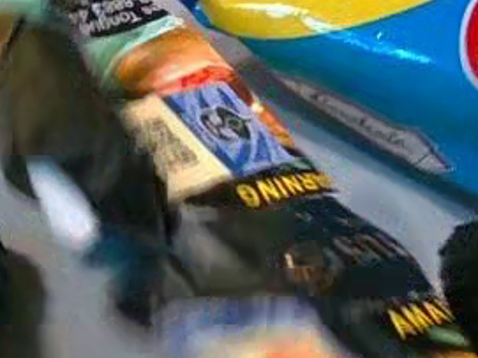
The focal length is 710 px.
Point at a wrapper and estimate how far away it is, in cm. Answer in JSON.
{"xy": [164, 201], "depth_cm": 8.5}
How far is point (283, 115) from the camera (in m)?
0.148
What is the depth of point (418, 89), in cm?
11.8
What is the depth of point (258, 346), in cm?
7.8
